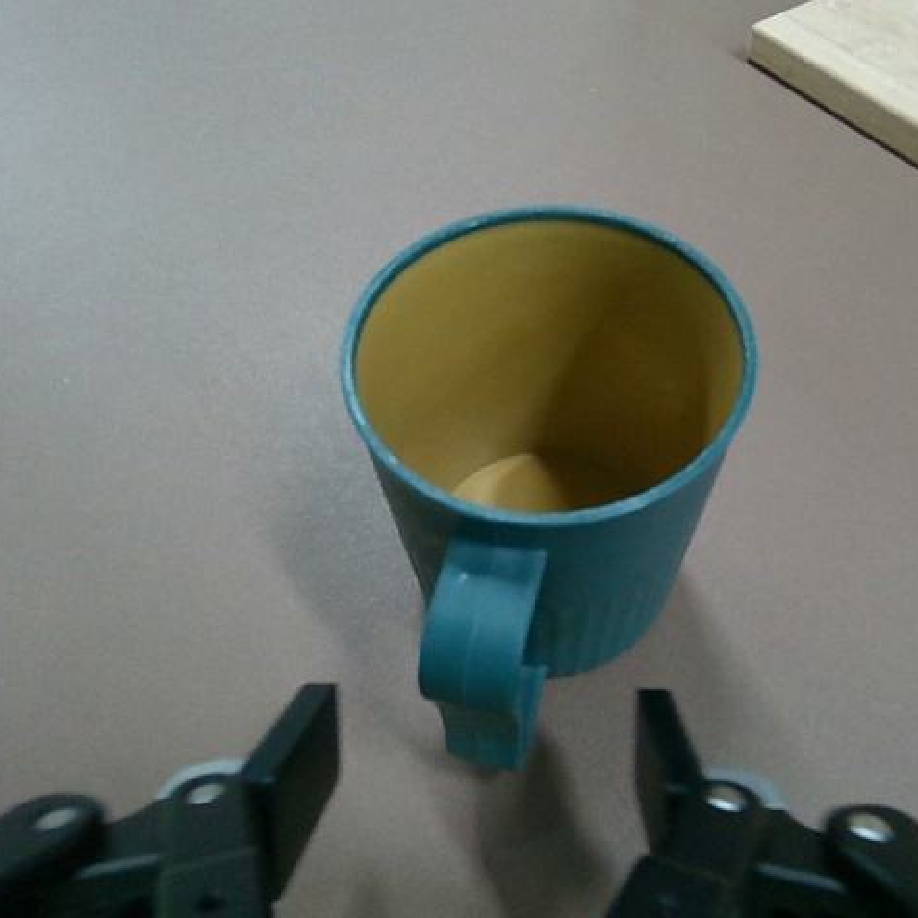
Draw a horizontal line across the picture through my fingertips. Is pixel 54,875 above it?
No
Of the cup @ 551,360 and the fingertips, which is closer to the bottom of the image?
The fingertips
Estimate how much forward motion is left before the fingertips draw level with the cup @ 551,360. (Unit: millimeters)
54 millimeters
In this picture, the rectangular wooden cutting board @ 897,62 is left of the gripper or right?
Right
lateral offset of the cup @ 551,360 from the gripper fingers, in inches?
0.6 inches right
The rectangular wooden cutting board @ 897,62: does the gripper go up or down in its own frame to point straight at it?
Up
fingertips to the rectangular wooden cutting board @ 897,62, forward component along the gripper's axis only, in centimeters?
21.2 centimeters
